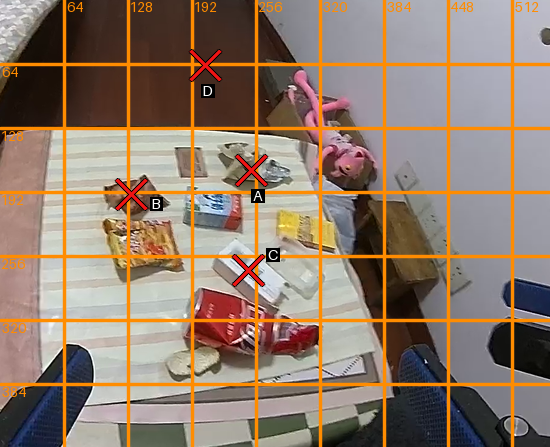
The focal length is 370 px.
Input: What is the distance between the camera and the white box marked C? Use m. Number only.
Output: 0.511
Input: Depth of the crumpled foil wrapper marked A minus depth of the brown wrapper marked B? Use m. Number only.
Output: 0.095
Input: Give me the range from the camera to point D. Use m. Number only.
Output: 1.654
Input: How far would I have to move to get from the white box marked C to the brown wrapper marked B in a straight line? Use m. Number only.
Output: 0.207
